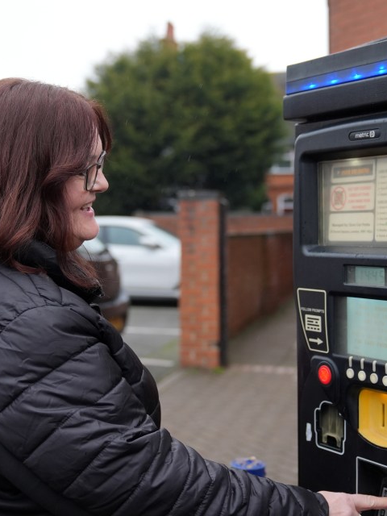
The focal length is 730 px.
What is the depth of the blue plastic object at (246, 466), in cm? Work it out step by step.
Opposite edges: (230, 462), (266, 474)
True span: about 12.0 cm
Span in the image = sqrt((266 - 230)^2 + (474 - 462)^2) = 38 px
Distance from the camera = focal length * true span / span in the image = 730 * 12.0 / 38 = 230.5 cm
